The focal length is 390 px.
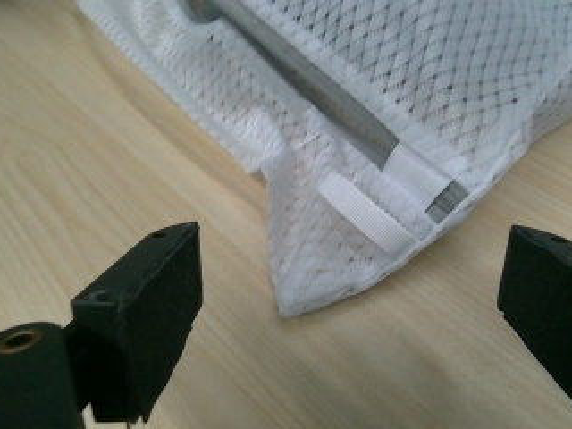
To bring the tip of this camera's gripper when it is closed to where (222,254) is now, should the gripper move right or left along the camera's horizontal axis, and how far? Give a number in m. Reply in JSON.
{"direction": "left", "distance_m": 0.040}

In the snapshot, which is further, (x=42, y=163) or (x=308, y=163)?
(x=42, y=163)

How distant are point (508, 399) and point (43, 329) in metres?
0.121

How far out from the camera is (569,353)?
0.067m

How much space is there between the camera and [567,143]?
0.162 meters

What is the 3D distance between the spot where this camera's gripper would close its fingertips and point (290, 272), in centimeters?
3.3

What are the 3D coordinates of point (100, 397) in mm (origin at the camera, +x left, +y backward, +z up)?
(31, -68, -31)

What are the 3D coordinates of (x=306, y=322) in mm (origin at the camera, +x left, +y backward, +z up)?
(-7, -131, -36)

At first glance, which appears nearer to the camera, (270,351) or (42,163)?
(270,351)

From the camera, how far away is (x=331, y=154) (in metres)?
0.148

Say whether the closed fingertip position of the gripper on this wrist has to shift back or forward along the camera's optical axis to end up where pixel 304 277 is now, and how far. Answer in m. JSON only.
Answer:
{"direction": "forward", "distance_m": 0.024}

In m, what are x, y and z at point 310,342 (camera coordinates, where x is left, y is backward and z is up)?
(-0.008, -0.127, -0.042)

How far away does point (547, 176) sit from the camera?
0.505 feet

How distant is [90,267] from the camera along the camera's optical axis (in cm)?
15.2

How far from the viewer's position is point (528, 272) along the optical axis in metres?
0.078

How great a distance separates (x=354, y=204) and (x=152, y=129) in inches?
4.38

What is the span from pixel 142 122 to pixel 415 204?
13.7cm

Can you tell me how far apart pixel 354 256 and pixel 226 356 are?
2.14 inches

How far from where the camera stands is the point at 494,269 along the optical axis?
13.4 cm

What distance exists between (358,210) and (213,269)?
0.189 ft

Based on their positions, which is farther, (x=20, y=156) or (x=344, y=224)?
(x=20, y=156)

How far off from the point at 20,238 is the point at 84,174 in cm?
3.6

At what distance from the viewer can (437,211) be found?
0.413ft

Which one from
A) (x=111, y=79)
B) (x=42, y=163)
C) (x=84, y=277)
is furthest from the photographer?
(x=111, y=79)

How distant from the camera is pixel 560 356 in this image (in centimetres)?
6.9

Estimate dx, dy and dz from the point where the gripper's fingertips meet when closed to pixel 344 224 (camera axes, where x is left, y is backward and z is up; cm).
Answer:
(-0.4, -2.6, 0.3)

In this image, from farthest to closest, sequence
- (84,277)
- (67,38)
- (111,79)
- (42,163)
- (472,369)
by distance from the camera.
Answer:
1. (67,38)
2. (111,79)
3. (42,163)
4. (84,277)
5. (472,369)
